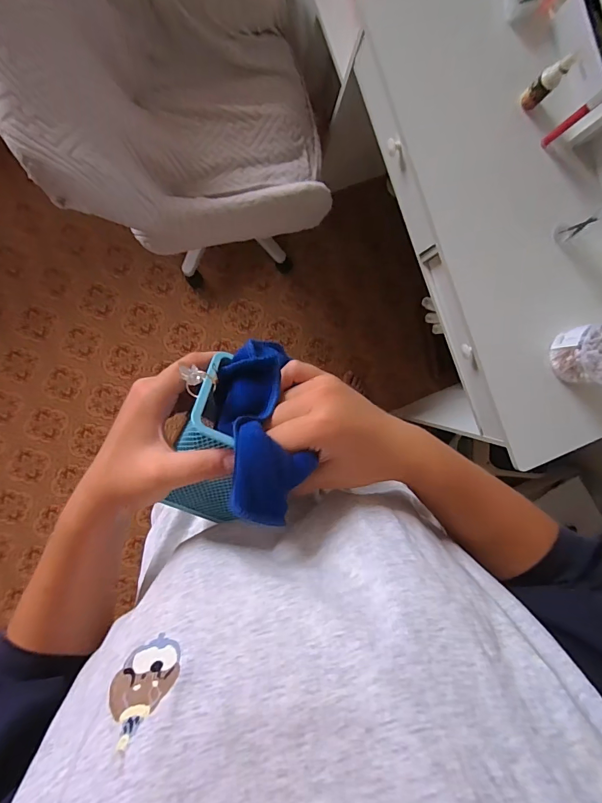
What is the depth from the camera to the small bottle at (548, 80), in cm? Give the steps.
Opposite edges: (574, 55), (522, 109)
Real size across the line of sight: about 11.2 cm
Size in the image = sqrt((574 - 522)^2 + (109 - 55)^2) = 75 px
Focal length: about 390 px
Depth = focal length * real size / size in the image = 390 * 11.2 / 75 = 58.2 cm
